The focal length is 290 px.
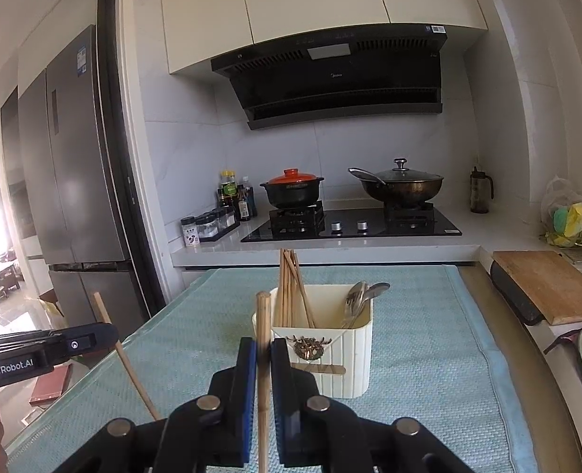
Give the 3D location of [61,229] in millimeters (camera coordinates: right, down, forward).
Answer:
(-1103, -66, 1091)

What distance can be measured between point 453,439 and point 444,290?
16.41 inches

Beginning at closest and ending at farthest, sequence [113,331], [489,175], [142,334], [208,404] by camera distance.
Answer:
[208,404] → [113,331] → [142,334] → [489,175]

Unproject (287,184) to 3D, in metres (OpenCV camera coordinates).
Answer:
(-0.011, -0.191, 1.049)

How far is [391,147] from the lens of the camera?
4.027 ft

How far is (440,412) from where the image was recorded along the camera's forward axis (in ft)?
0.996

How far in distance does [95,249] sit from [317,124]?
3.738 ft

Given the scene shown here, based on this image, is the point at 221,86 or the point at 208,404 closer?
the point at 208,404

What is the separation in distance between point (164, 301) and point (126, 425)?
3.378ft

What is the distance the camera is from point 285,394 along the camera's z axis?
0.255ft

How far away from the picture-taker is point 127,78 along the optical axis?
30.21 inches

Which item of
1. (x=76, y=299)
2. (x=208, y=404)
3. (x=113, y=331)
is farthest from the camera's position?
(x=76, y=299)

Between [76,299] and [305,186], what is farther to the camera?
[76,299]

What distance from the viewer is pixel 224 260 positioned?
935mm

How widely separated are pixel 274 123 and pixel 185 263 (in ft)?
2.413

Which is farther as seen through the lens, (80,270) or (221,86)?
(221,86)

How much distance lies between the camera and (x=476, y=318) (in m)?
0.491

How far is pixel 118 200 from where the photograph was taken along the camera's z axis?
0.898 m

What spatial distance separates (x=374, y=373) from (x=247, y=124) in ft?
4.188

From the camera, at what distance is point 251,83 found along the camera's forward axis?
1105mm

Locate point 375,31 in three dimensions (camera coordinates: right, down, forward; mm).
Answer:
(305, -707, 786)

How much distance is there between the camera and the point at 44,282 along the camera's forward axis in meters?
1.834

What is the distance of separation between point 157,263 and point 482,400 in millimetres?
995
